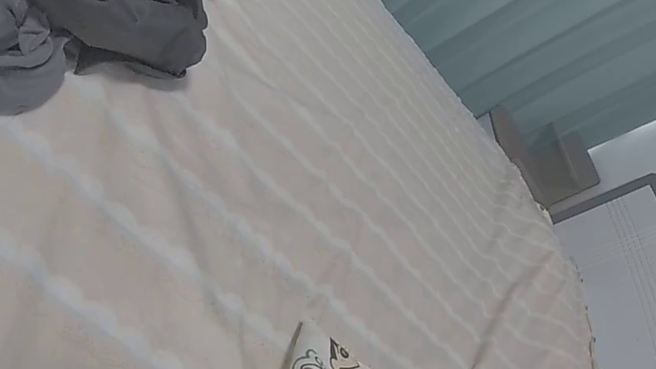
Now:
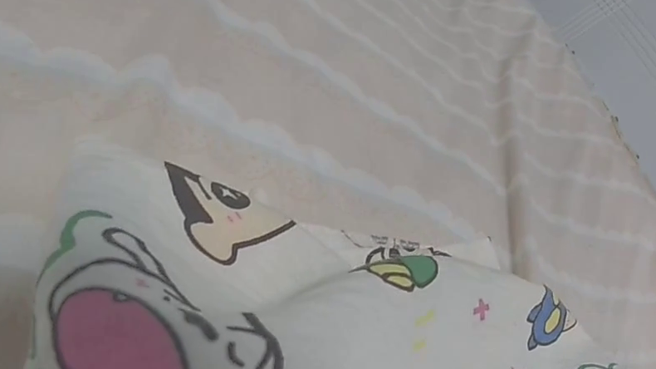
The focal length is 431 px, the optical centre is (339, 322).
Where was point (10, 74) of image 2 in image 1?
[286, 280]
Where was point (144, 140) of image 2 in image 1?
[319, 319]
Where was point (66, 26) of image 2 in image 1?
[302, 262]
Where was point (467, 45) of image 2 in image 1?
[489, 270]
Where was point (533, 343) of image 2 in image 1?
out of view
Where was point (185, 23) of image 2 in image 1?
[339, 265]
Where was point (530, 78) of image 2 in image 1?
[527, 300]
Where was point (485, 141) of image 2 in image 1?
[468, 340]
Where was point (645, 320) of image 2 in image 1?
out of view
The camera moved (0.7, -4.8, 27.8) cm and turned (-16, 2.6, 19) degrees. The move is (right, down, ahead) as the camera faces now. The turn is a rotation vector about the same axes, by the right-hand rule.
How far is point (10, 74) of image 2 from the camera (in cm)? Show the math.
Match in image 1: (286, 280)
Lens distortion: too large to triangulate
Depth ≈ 10.4 cm
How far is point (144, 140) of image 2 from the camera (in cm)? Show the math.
Match in image 1: (319, 319)
Lens distortion: too large to triangulate
Depth ≈ 13.2 cm
